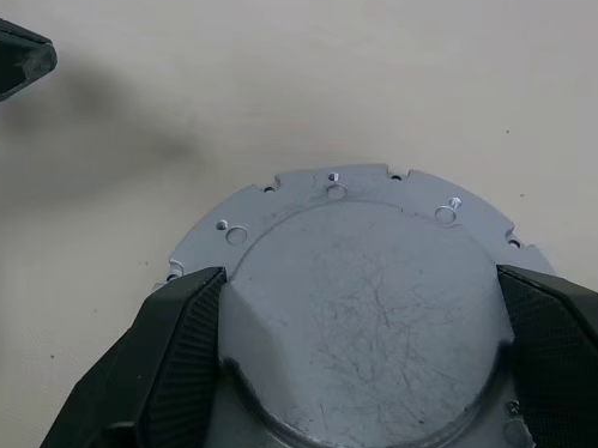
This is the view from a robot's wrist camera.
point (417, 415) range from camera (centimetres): 8.1
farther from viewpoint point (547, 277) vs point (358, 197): point (358, 197)
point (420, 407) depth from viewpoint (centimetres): 8.2
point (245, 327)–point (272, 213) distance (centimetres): 3.0
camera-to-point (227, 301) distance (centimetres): 9.5
